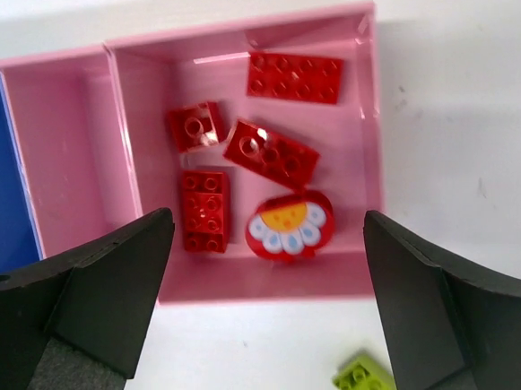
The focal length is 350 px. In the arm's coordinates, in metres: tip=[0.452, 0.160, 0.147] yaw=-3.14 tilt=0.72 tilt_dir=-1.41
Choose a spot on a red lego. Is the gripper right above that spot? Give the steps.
Red lego: pixel (303, 78)
Going straight down, the gripper lands at: (293, 177)
Gap right in the image ≈ 0.006 m
Gap up in the image ≈ 0.068 m
Image right, in the arm's axes = (cos(yaw), sin(yaw)) = (cos(-3.14), sin(-3.14)) = (-1.000, -0.002)
Image up, in the arm's axes = (-sin(yaw), cos(yaw)) = (0.002, -1.000)
Move = gap right × image right + gap up × image up = 0.006 × (-1.000, -0.002) + 0.068 × (0.002, -1.000) = (-0.006, -0.068) m
Target = tip + move = (0.452, 0.160) + (-0.006, -0.068) = (0.446, 0.092) m
Length of the move = √((-0.006)² + (-0.068)²) = 0.068 m
Lined up (within 0.02 m)? 0.068 ≥ 0.02, so no
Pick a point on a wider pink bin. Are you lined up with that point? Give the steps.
Wider pink bin: pixel (102, 161)
Going straight down, the gripper lands at: (293, 177)
Gap right in the image ≈ -0.158 m
Gap up in the image ≈ 0.005 m
Image right, in the arm's axes = (cos(yaw), sin(yaw)) = (cos(-3.14), sin(-3.14)) = (-1.000, -0.002)
Image up, in the arm's axes = (-sin(yaw), cos(yaw)) = (0.002, -1.000)
Move = gap right × image right + gap up × image up = -0.158 × (-1.000, -0.002) + 0.005 × (0.002, -1.000) = (0.158, -0.005) m
Target = tip + move = (0.452, 0.160) + (0.158, -0.005) = (0.610, 0.155) m
Length of the move = √(0.158² + (-0.005)²) = 0.158 m
Lined up (within 0.02 m)? 0.158 ≥ 0.02, so no
